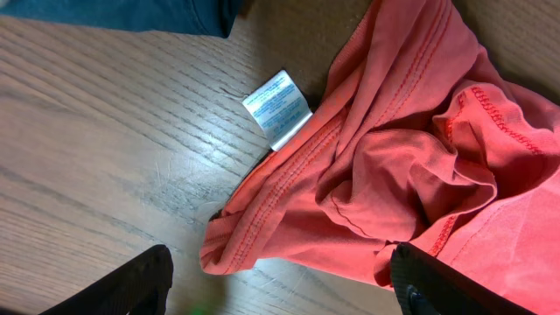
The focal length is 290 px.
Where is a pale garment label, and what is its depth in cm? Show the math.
Location: (276, 106)
Edges: (261, 86), (296, 132)
Apparent size = √((296 − 261)² + (132 − 86)²) = 58 px
Real size ≈ 3.4 cm
Distance = focal length × real size / apparent size = 290 × 3.4 / 58 = 17.0 cm
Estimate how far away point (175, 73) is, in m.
0.166
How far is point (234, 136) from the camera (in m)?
0.181
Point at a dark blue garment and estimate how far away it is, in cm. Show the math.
Location: (189, 17)
Edges: (31, 18), (234, 18)
Apparent size = 234 − 31 = 203 px
Real size ≈ 8.8 cm
Distance = focal length × real size / apparent size = 290 × 8.8 / 203 = 12.6 cm
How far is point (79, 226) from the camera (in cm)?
20.8
